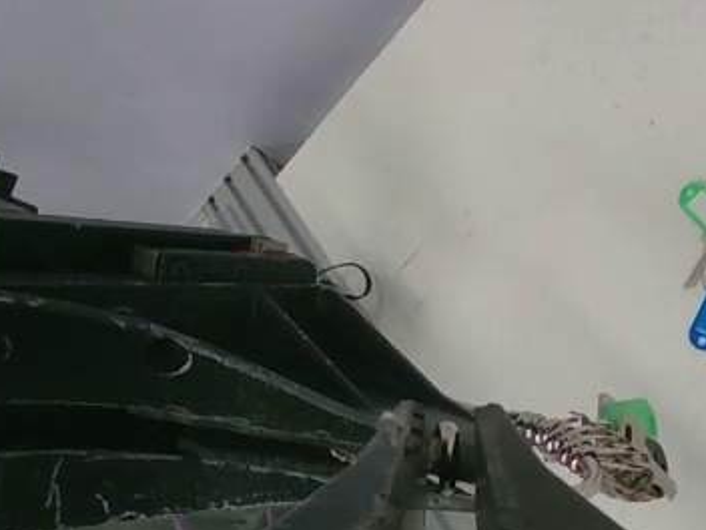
Prompt: Which way must the camera pan, left or right, for the green-tagged key at (702,205) to leave the frame without ever passing the middle?
Response: left

Prompt: Hit the green-tagged key at (702,205) sideways toward the nearest side edge of the frame. Which way is that, left or right?
Response: right

